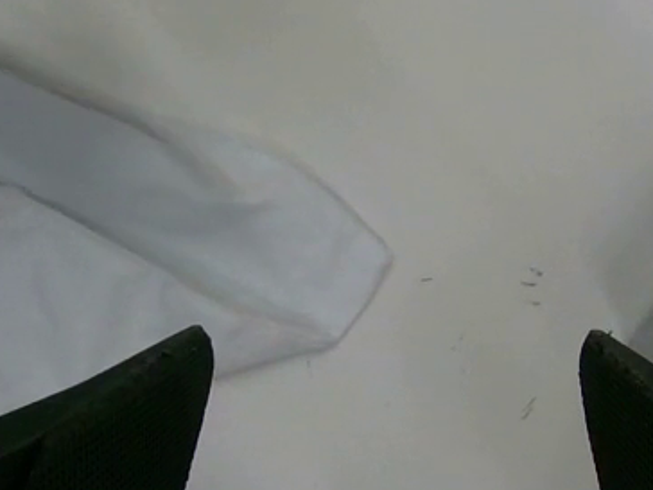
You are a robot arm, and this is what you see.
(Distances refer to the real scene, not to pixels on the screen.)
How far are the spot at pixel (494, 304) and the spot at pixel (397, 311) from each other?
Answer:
0.074 meters.
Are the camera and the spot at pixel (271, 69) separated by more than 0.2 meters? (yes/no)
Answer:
Yes.
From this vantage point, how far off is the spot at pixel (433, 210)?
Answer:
0.486 meters.
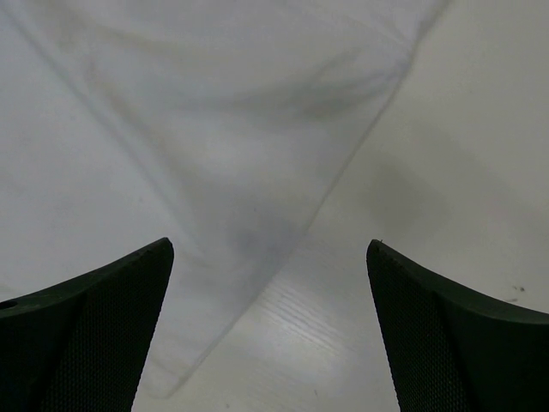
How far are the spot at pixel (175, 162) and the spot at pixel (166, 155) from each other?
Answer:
0.007 meters.
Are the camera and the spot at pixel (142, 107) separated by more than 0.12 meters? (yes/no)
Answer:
Yes.
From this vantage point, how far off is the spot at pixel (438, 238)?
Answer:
0.239 meters.
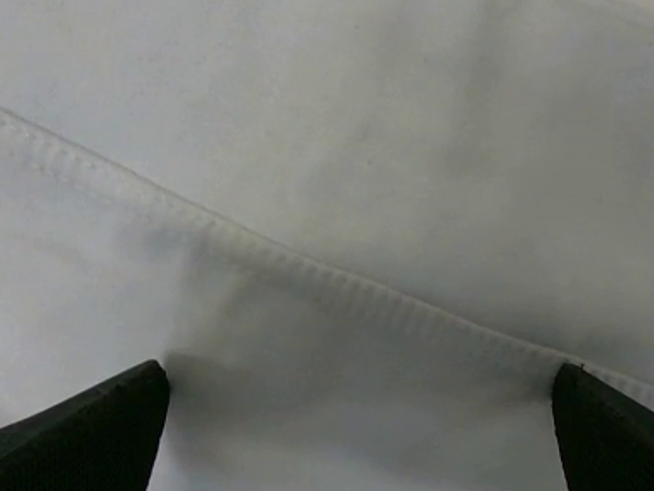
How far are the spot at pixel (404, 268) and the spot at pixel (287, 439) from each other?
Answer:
0.049 meters.
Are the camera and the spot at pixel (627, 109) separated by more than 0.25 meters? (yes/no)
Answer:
No.
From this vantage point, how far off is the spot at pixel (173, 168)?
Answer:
0.151 meters.
